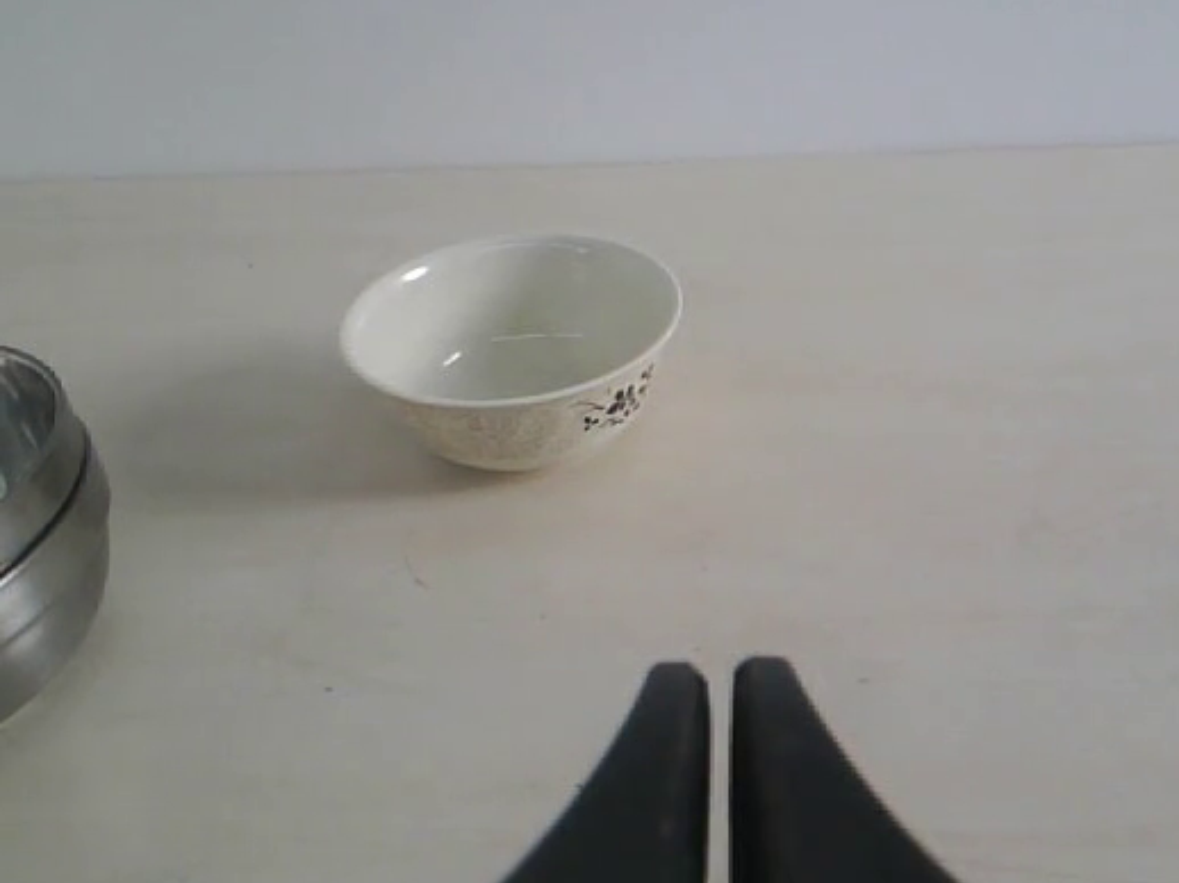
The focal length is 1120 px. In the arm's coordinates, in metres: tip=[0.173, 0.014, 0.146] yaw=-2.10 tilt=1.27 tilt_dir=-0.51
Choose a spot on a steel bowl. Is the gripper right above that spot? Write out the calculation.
Steel bowl: pixel (42, 435)
Spot straight below the gripper: below the picture
Offset right in the picture ≈ -0.196 m
Offset up in the picture ≈ 0.181 m
Picture right, in the arm's axes = (cos(yaw), sin(yaw)) = (cos(-2.10), sin(-2.10)) = (-0.505, -0.863)
Picture up, in the arm's axes = (-sin(yaw), cos(yaw)) = (0.863, -0.505)
Move = offset right × picture right + offset up × picture up = -0.196 × (-0.505, -0.863) + 0.181 × (0.863, -0.505) = (0.255, 0.078) m
Goal = tip + move = (0.173, 0.014) + (0.255, 0.078) = (0.428, 0.092) m
Length of the move = √(0.255² + 0.078²) = 0.267 m
Lined up (within 0.02 m)? 0.267 ≥ 0.02, so no
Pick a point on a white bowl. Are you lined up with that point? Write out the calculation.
White bowl: pixel (513, 349)
Spot straight below the gripper: below the picture
Offset right in the picture ≈ -0.093 m
Offset up in the picture ≈ 0.321 m
Picture right, in the arm's axes = (cos(yaw), sin(yaw)) = (cos(-2.10), sin(-2.10)) = (-0.505, -0.863)
Picture up, in the arm's axes = (-sin(yaw), cos(yaw)) = (0.863, -0.505)
Move = offset right × picture right + offset up × picture up = -0.093 × (-0.505, -0.863) + 0.321 × (0.863, -0.505) = (0.324, -0.082) m
Goal = tip + move = (0.173, 0.014) + (0.324, -0.082) = (0.497, -0.068) m
Length of the move = √(0.324² + (-0.082)²) = 0.334 m
Lined up (within 0.02 m)? 0.334 ≥ 0.02, so no
